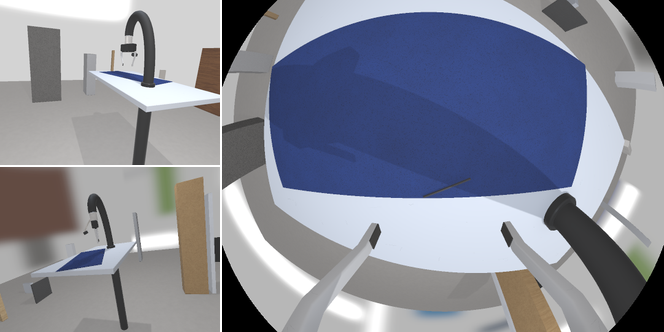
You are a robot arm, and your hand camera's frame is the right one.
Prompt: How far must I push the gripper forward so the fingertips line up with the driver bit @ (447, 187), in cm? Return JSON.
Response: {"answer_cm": 9.4}

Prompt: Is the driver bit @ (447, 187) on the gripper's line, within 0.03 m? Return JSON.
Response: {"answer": true}

